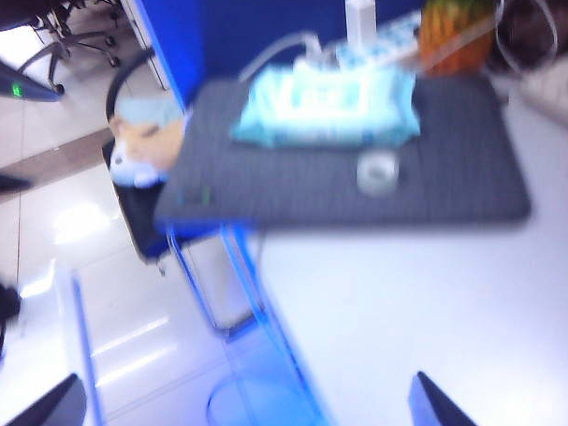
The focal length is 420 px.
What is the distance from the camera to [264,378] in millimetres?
1178

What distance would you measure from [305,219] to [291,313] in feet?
0.345

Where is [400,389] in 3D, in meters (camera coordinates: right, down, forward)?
(0.096, 0.144, 0.349)

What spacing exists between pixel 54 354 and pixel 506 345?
1.386ft

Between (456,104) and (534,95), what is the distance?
0.321ft

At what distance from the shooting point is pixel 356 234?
18.44 inches

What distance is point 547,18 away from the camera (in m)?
0.553

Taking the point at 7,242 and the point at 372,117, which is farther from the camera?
the point at 7,242

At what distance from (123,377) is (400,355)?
3.660ft

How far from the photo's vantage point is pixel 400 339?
0.378 metres

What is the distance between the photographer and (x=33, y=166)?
2.118m

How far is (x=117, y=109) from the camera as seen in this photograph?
3.829 ft

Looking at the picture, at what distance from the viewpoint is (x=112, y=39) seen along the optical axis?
3.056m

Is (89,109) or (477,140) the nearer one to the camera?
(477,140)

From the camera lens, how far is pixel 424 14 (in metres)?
0.599

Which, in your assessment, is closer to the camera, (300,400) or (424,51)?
(424,51)

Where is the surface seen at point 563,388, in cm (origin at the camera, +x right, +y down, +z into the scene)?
(21.7, 13.5, 32.7)

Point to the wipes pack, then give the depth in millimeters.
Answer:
(324, 108), 533 millimeters
